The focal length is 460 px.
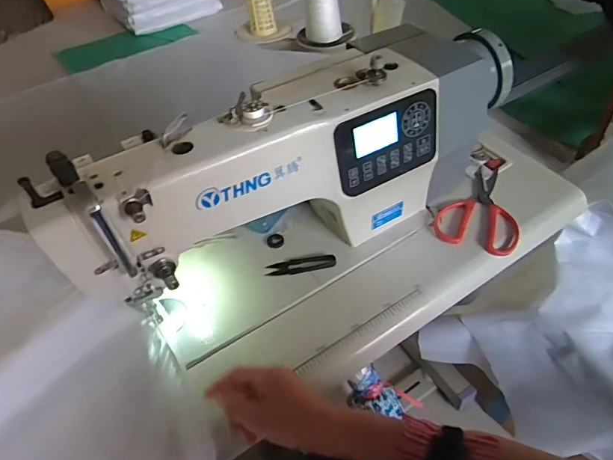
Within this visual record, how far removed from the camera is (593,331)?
0.738 meters

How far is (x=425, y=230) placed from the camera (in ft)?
2.185

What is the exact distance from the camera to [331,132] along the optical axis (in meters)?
0.513

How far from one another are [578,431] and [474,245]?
481mm

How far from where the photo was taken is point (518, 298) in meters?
0.856

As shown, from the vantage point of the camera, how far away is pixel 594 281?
0.796 m

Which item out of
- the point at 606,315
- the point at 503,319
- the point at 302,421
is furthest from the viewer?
the point at 503,319

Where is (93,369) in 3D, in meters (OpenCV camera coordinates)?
(-0.226, 0.150, 0.522)

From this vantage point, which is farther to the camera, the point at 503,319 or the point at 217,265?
the point at 503,319

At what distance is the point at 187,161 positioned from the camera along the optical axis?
477 mm

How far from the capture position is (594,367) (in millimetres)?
731

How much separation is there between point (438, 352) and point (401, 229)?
48.6 centimetres

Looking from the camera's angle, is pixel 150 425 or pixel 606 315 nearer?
pixel 150 425

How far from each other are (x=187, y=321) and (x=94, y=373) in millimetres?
127

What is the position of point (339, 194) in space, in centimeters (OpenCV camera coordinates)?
(4.2, -4.4, 57.1)

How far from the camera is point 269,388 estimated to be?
0.454 meters

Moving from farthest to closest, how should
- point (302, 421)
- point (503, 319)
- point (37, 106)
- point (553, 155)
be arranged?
point (37, 106)
point (553, 155)
point (503, 319)
point (302, 421)

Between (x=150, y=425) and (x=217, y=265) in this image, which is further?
(x=217, y=265)

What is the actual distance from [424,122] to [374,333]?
0.906 ft

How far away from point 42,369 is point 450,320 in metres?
0.727

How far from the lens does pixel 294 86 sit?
56.9 cm

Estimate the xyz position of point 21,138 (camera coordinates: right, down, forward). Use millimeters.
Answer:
(-1428, -466, 2507)

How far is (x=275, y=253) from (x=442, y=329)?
0.486 meters
